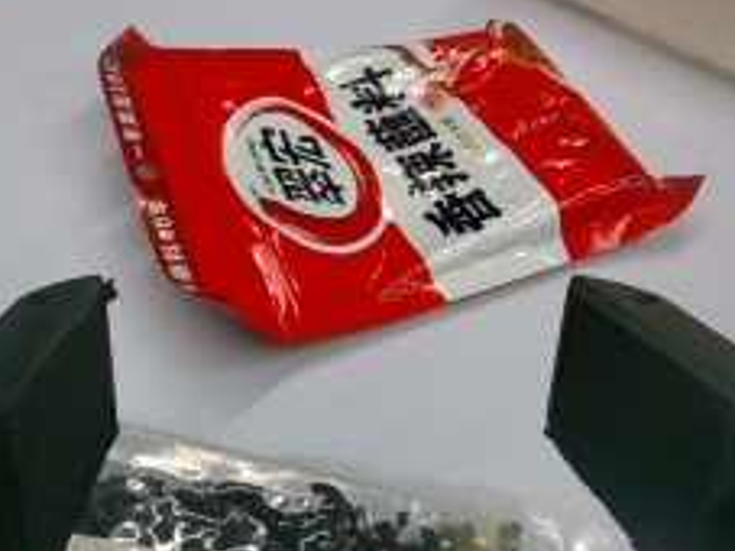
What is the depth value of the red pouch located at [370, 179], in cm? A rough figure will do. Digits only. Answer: 29
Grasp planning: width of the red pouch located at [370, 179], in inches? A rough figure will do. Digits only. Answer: 8
